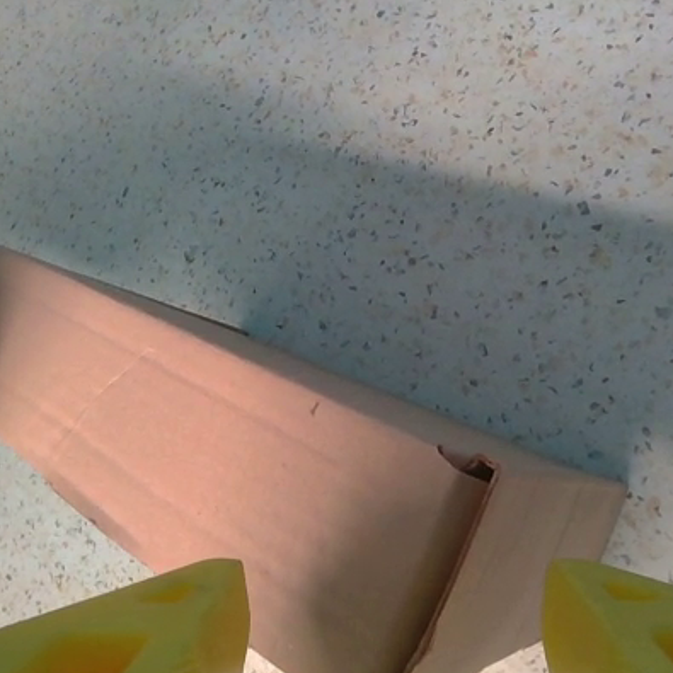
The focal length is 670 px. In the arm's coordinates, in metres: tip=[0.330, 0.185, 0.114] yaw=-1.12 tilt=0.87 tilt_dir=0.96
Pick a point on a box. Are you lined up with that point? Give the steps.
Box: at (394, 532)
Where the gripper would land if lowered straight down: (405, 590)
Error right in the picture: about -0.001 m
Error up in the picture: about 0.008 m
Picture right, in the arm's axes = (cos(yaw), sin(yaw)) = (cos(-1.12), sin(-1.12)) = (0.436, -0.900)
Picture up, in the arm's axes = (-sin(yaw), cos(yaw)) = (0.900, 0.436)
Move = error right * picture right + error up * picture up = -0.001 * (0.436, -0.900) + 0.008 * (0.900, 0.436) = (0.007, 0.004) m
New position = tip + move = (0.330, 0.185) + (0.007, 0.004) = (0.337, 0.189) m
Length of the move = sqrt(0.007^2 + 0.004^2) = 0.008 m
Lined up (within 0.02 m)? 0.008 < 0.02, so yes
